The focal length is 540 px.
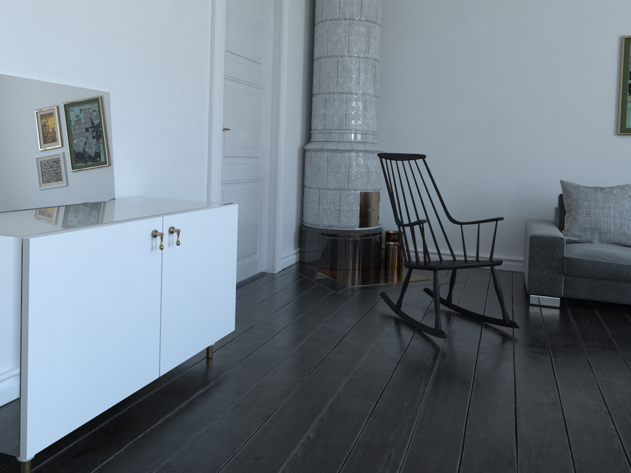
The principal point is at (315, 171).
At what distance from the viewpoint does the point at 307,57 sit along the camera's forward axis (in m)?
4.95

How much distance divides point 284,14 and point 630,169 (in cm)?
310

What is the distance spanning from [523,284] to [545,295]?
2.04 feet

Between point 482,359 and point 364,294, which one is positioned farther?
point 364,294

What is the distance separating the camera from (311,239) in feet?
15.5

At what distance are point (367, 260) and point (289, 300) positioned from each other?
126 centimetres

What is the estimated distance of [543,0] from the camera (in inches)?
184

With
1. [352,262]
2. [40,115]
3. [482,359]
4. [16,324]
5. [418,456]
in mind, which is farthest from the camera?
[352,262]

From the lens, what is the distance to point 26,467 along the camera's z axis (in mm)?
1584

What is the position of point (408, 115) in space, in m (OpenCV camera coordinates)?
(0.87, -0.53, 5.08)

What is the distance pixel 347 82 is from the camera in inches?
183

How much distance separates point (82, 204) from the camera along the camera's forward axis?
20.6 feet

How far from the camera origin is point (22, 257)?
4.86 feet

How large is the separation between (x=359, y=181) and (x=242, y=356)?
7.59 feet

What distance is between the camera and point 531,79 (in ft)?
15.5

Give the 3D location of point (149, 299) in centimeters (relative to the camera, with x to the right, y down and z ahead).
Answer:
(-61, 46, 198)

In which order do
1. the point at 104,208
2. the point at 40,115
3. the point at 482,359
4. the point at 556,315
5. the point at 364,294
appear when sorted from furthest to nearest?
1. the point at 104,208
2. the point at 364,294
3. the point at 556,315
4. the point at 482,359
5. the point at 40,115

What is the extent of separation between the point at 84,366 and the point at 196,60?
1.99 meters

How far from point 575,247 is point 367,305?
60.9 inches

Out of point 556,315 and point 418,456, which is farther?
point 556,315

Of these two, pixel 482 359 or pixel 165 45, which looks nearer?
pixel 482 359

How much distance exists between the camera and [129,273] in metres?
1.87

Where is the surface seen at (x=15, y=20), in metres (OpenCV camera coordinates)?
(-1.13, -0.57, 2.04)
